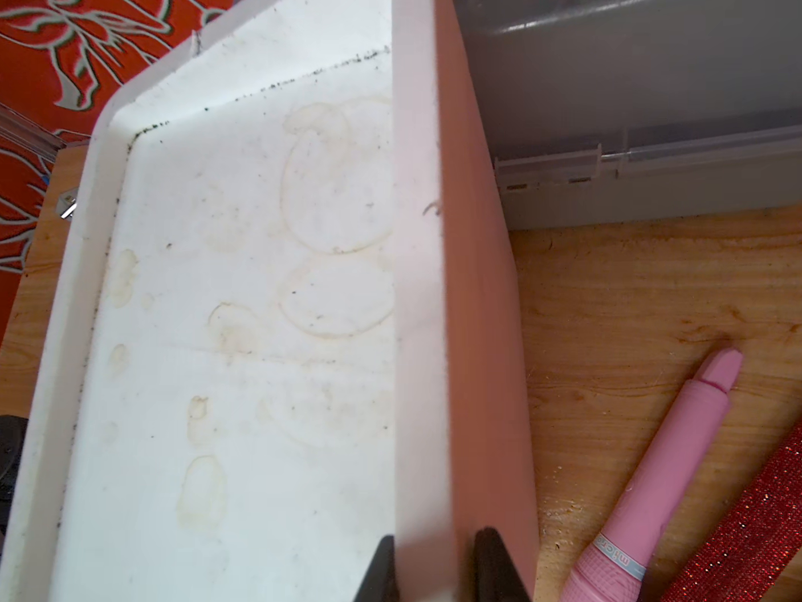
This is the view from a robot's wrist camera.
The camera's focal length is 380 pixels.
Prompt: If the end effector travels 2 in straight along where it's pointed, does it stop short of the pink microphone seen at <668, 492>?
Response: yes

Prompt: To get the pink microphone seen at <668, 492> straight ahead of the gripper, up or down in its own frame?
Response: down

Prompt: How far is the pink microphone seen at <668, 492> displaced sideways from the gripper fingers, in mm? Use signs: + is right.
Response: +163

